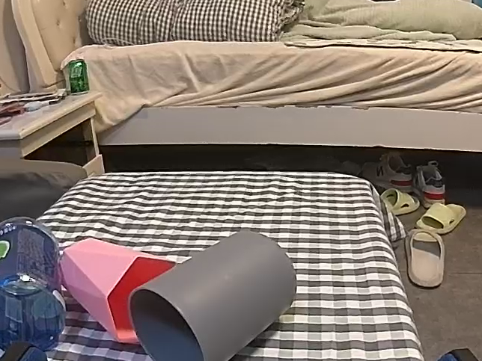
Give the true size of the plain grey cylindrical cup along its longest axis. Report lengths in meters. ~0.115 meters
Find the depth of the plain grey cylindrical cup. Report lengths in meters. ~0.263 meters
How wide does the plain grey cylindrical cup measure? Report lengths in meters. ~0.065 meters
